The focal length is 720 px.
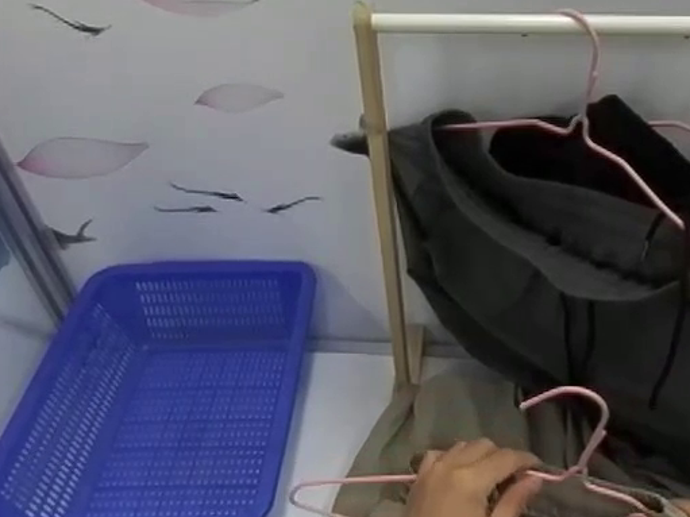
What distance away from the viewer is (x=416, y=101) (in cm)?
71.0

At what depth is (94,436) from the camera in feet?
2.737

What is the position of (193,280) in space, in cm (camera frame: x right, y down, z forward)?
(-18.1, 2.8, 91.7)

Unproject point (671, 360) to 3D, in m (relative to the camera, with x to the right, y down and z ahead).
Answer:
(0.257, 0.080, 0.532)

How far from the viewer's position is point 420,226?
749 mm

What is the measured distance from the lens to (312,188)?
809 mm

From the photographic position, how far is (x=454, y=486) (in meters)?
0.470

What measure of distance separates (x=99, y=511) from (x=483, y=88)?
0.577 m

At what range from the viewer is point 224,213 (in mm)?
858

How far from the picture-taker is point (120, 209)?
2.900 feet

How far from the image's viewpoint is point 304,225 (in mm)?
845

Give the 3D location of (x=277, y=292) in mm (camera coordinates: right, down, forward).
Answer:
(-80, 42, 896)

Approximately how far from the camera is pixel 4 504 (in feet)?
2.293
